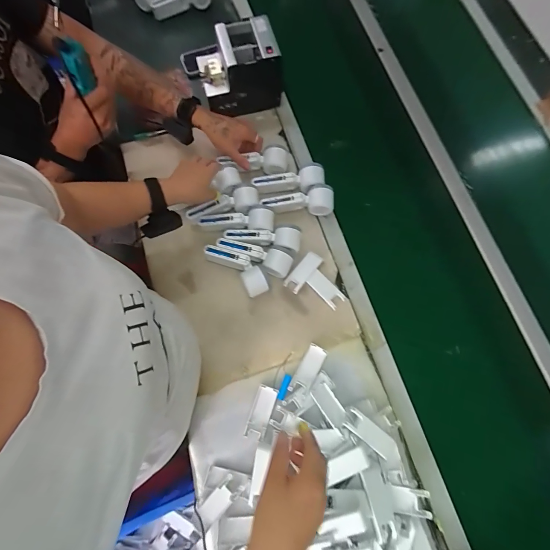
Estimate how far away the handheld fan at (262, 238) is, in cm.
68.5
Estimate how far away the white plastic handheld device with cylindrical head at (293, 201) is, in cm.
70.8
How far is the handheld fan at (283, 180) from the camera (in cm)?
71.0
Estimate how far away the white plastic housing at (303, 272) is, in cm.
68.6
